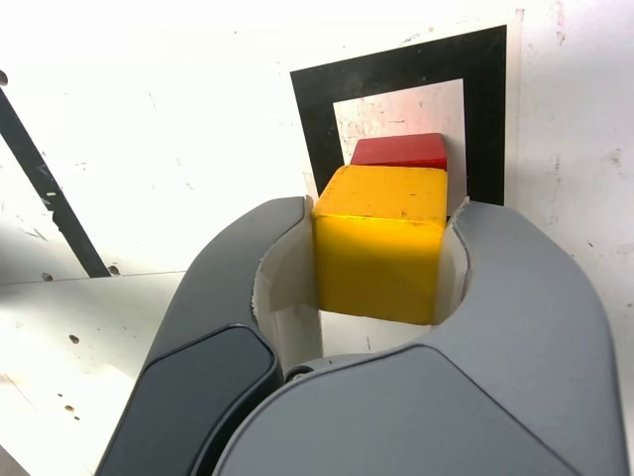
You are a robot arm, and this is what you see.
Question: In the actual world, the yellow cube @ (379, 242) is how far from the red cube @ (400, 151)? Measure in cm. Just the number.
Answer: 7.4

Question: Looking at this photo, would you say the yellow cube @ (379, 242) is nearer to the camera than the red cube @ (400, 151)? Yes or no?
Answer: yes

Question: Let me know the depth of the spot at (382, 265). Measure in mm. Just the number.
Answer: 114

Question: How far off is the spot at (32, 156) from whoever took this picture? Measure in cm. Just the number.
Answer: 24.3

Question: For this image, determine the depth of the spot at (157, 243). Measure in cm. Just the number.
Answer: 26.1

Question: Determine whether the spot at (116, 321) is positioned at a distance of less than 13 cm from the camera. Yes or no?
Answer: no

